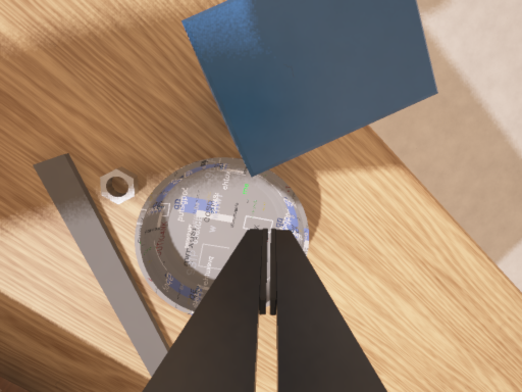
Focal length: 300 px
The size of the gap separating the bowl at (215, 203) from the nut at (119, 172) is 0.4 in.
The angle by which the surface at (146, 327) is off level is 0 degrees.
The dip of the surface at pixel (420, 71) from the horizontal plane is 0 degrees.
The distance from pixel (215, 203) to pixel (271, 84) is 4.5 in.
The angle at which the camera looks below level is 74 degrees.
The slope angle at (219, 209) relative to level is 0 degrees.
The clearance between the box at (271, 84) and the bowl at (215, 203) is 0.3 in.
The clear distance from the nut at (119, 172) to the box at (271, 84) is 2.1 in.
